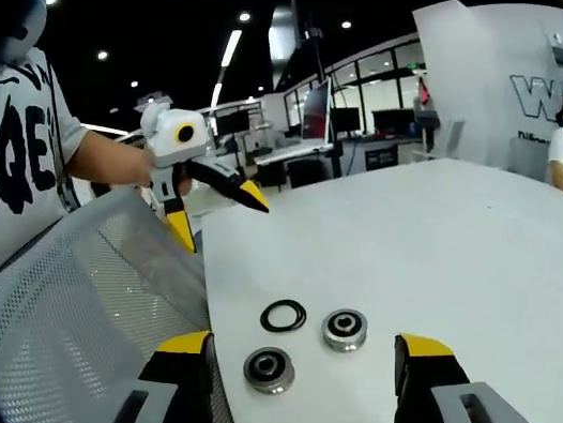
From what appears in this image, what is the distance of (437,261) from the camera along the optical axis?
24.9cm

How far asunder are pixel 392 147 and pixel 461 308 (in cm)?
203.3

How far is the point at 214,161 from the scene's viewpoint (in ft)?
0.97

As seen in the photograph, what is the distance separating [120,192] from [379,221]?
451 millimetres

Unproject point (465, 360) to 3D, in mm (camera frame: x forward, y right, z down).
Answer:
(113, 156, 130)

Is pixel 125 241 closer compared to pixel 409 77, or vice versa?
pixel 125 241

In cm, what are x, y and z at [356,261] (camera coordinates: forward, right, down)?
(29.4, 10.4, 7.0)

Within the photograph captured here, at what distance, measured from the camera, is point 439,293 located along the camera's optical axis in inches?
7.77

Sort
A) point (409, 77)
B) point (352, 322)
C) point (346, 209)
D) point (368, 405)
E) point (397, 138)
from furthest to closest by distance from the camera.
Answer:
point (409, 77) > point (397, 138) > point (346, 209) > point (352, 322) > point (368, 405)

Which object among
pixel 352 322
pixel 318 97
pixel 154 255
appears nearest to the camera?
pixel 352 322

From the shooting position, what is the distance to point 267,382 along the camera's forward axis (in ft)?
0.46

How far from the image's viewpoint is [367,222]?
400 millimetres

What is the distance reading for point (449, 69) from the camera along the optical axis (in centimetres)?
127.0

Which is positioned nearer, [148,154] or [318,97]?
[148,154]

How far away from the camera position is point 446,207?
39.5cm

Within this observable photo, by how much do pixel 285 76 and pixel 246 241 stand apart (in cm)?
66.7

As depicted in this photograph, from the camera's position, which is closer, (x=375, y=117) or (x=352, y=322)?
(x=352, y=322)

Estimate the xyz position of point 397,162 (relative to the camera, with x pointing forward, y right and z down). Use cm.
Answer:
(193.7, 111.0, -49.1)

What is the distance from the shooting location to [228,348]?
19.4cm

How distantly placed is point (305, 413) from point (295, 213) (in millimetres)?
405

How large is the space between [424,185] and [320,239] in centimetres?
39.5

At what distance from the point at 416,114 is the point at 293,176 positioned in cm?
161.5

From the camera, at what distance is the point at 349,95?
3.48 meters
